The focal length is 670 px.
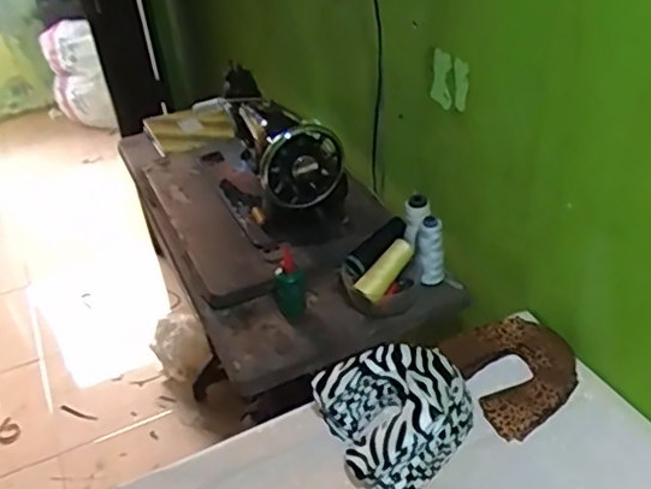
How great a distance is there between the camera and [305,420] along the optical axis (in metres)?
0.85

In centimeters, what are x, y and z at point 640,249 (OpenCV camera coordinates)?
(35.0, 0.6, 74.5)

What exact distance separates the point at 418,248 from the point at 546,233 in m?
0.21

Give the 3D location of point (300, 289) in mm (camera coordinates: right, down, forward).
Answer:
(-40, 72, 1068)

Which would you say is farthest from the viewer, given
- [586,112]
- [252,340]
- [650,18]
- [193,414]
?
[193,414]

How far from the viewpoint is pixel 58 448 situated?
5.765ft

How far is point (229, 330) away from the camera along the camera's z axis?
1017 mm

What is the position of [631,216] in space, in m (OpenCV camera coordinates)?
(0.339, -0.031, 0.745)

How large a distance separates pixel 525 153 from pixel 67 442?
4.702ft

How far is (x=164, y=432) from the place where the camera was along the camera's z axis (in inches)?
72.66

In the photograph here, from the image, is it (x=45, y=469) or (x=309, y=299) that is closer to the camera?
(x=309, y=299)

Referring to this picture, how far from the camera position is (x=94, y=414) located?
72.06 inches

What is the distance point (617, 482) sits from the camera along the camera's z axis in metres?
0.76

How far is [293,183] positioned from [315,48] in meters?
0.35

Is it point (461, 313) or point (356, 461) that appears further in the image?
point (461, 313)

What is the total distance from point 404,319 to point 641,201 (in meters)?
0.41

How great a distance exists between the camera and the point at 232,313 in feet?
3.43

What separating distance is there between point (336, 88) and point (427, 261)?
0.53 metres

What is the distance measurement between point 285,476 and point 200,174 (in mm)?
738

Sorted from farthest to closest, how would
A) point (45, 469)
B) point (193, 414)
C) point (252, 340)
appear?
point (193, 414) > point (45, 469) > point (252, 340)

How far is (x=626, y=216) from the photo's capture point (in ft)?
2.47

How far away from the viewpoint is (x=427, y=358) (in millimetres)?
833

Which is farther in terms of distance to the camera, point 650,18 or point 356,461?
point 356,461
